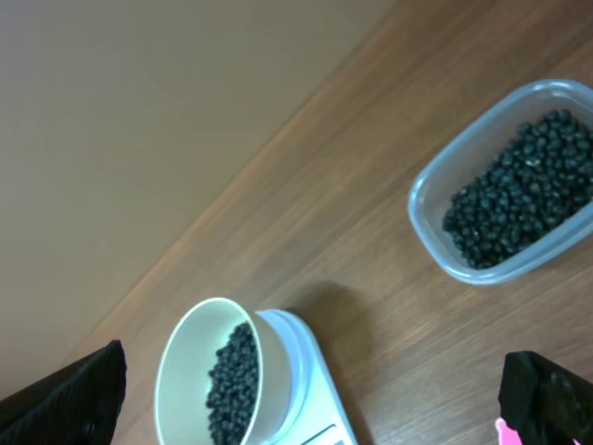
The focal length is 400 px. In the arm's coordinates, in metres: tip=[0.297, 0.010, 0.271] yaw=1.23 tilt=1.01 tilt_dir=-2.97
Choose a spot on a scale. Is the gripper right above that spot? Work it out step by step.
Scale: pixel (314, 425)
Spot straight below the gripper: (549, 385)
Error right in the picture ≈ -0.210 m
Error up in the picture ≈ -0.036 m
Picture right, in the arm's axes = (cos(yaw), sin(yaw)) = (cos(1.23), sin(1.23)) = (0.334, 0.942)
Picture up, in the arm's axes = (-sin(yaw), cos(yaw)) = (-0.942, 0.334)
Move = error right × picture right + error up × picture up = -0.210 × (0.334, 0.942) + (-0.036) × (-0.942, 0.334) = (-0.036, -0.210) m
Target = tip + move = (0.297, 0.010) + (-0.036, -0.210) = (0.261, -0.200) m
Distance to move = √((-0.036)² + (-0.210)²) = 0.213 m
Lined up (within 0.02 m)? 0.213 ≥ 0.02, so no
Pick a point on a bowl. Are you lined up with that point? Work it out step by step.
Bowl: pixel (462, 161)
Spot straight below the gripper: (549, 385)
Error right in the picture ≈ -0.023 m
Error up in the picture ≈ 0.176 m
Picture right, in the arm's axes = (cos(yaw), sin(yaw)) = (cos(1.23), sin(1.23)) = (0.334, 0.942)
Picture up, in the arm's axes = (-sin(yaw), cos(yaw)) = (-0.942, 0.334)
Move = error right × picture right + error up × picture up = -0.023 × (0.334, 0.942) + 0.176 × (-0.942, 0.334) = (-0.173, 0.037) m
Target = tip + move = (0.297, 0.010) + (-0.173, 0.037) = (0.124, 0.047) m
Distance to move = √((-0.173)² + 0.037²) = 0.177 m
Lined up (within 0.02 m)? 0.177 ≥ 0.02, so no
